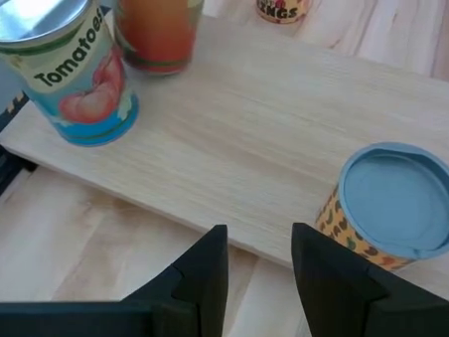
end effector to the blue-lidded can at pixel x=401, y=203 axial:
5.9 cm
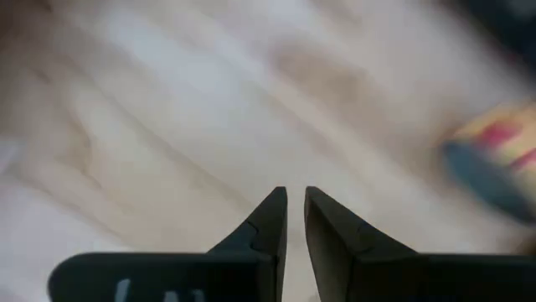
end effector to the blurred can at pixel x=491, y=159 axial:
7.7 cm
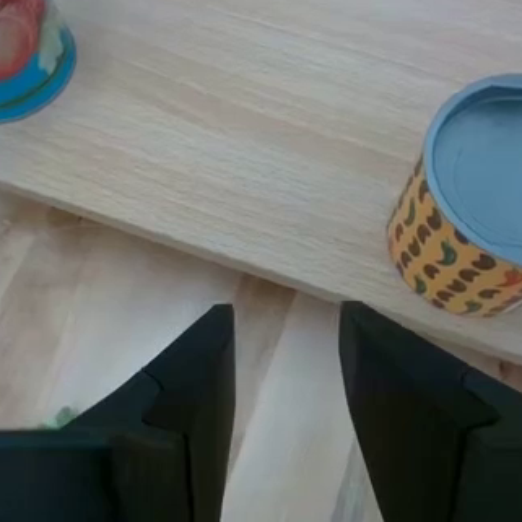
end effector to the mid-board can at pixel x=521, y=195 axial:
5.6 cm
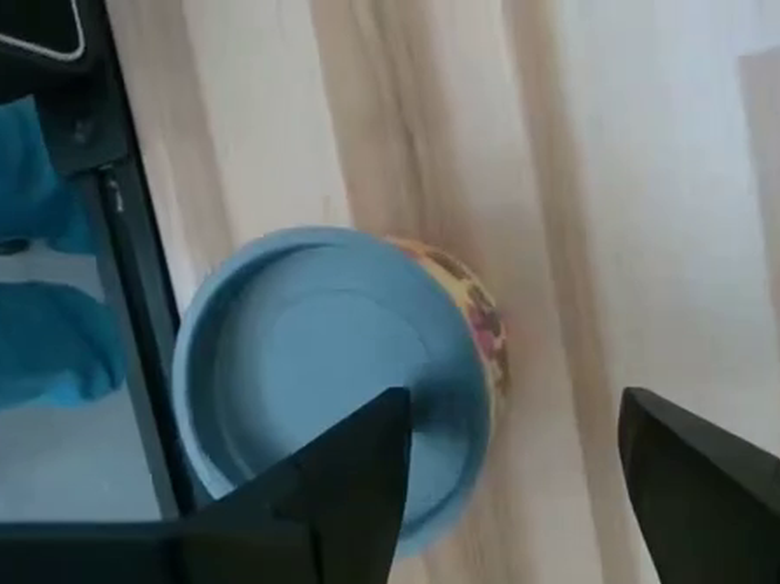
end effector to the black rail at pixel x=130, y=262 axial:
5.1 cm
